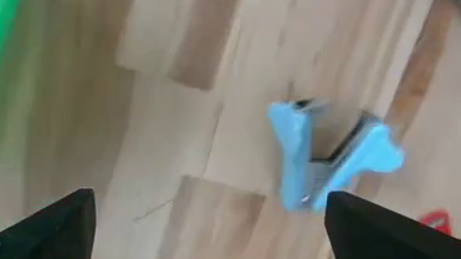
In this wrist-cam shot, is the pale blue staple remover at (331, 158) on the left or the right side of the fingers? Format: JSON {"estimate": "right"}
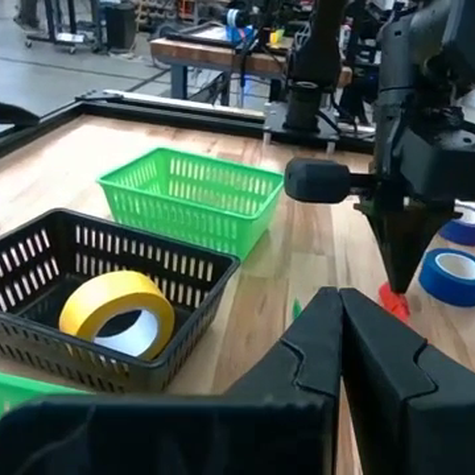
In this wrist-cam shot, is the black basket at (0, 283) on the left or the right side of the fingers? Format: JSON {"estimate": "left"}
